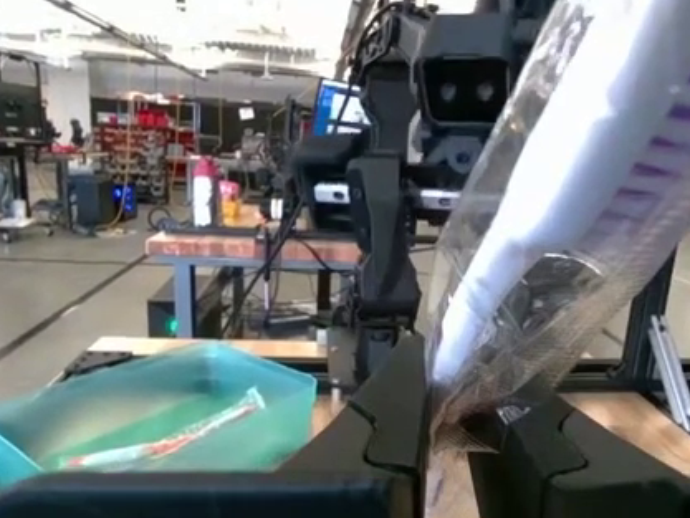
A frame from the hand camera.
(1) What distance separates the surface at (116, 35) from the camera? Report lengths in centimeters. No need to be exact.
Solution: Its depth is about 528cm.
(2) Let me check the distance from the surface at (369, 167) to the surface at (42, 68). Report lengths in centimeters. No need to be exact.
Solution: I'd say 609cm.
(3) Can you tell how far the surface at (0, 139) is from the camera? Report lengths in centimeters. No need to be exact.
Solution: 520cm, roughly.
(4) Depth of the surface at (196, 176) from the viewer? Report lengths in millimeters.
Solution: That's 1939mm.
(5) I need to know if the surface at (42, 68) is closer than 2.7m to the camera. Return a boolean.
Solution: false
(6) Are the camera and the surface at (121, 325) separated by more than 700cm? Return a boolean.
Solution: false
